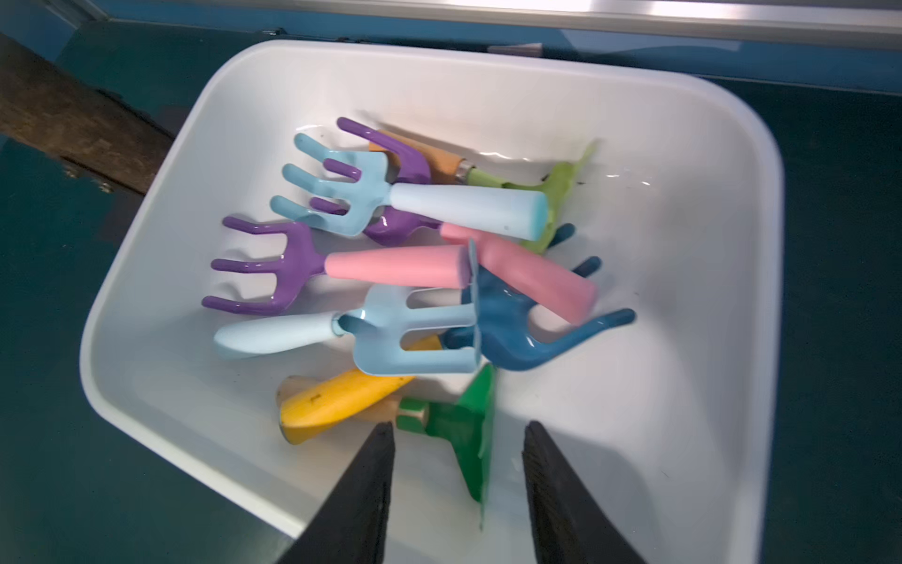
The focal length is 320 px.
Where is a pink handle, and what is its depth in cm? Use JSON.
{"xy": [559, 288], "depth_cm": 17.6}
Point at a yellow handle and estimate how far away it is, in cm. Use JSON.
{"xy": [317, 408], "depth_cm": 18.2}
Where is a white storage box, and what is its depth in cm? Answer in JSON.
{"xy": [653, 404], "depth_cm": 17.2}
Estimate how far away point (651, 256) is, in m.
0.192
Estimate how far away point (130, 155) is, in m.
0.244
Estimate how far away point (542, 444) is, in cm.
8.5
